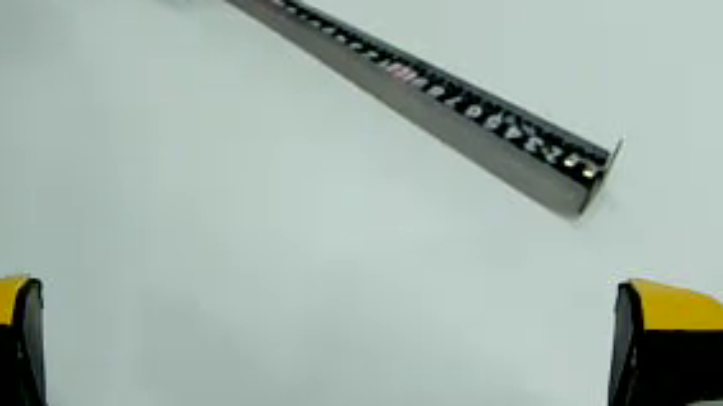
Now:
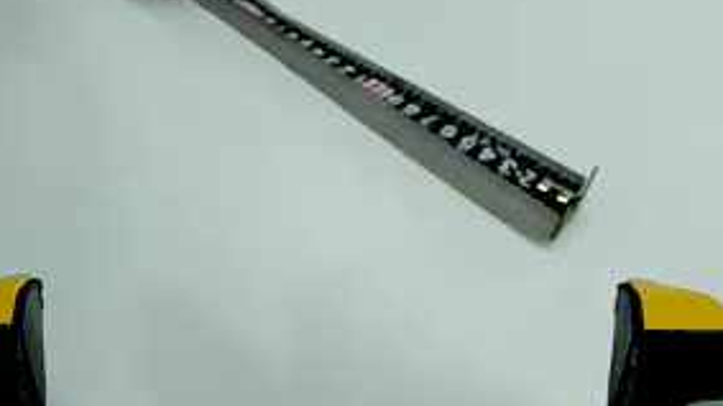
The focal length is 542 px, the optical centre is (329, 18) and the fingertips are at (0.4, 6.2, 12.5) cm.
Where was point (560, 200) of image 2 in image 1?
[587, 174]
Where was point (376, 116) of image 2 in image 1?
[400, 99]
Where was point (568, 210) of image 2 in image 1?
[595, 184]
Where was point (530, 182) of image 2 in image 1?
[556, 158]
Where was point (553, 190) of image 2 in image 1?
[579, 165]
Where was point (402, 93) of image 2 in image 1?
[426, 76]
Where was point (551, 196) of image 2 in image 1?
[578, 171]
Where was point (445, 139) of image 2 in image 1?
[471, 118]
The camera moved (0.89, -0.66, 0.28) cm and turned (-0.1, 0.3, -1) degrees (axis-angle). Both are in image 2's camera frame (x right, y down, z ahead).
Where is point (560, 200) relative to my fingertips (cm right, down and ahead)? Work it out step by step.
Match in image 1: (587, 174)
Lens distortion: large, but it mostly cancels out here
Corrected for the turn = (587, 174) rotated by (0.1, -0.3, 1) degrees = (581, 177)
Parallax in y = 177 - 200 = -23 px
Pixels from centre = 177 - 18 = 159 px
Depth = (focal length × move down - pixels from centre × move ahead) / parallax = (542 × (-0.66) - 159 × 0.28) / (-23) = (-357.72 - 44.52) / (-23) = -402.24 / (-23) = 17.5 cm
Right of the camera ≈ 8.3 cm
Down from the camera ≈ 6.6 cm
Offset = (right, down, depth) - fingertips = (8.3, 6.6, 17.5) - (0.4, 6.2, 12.5) = (7.9, 0.4, 5.0) cm
Would closing now pinch that exact spot? no
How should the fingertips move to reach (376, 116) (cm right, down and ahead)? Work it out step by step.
Match in image 1: (400, 99)
Lens distortion: small
Corrected for the turn = (400, 99) rotated by (0.1, -0.3, 1) degrees = (396, 99)
Parallax in x = 396 - 376 = 20 px
Pixels from centre = 396 - 329 = 67 px
Depth = (focal length × move right - pixels from centre × move ahead) / parallax = (542 × 0.89 - 67 × 0.28) / 20 = (482.38 - 18.76) / 20 = 463.62 / 20 = 23.2 cm
Right of the camera = (x - centre x) × depth / focal length = (376 - 329) × 23.2 / 542 = 2.0 cm
Down from the camera = (y - centre y) × depth / focal length = (116 - 18) × 23.2 / 542 = 4.2 cm
Offset = (right, down, depth) - fingertips = (2.0, 4.2, 23.2) - (0.4, 6.2, 12.5) = (1.6, -2.0, 10.7) cm
Would closing now pinch that exact spot? no
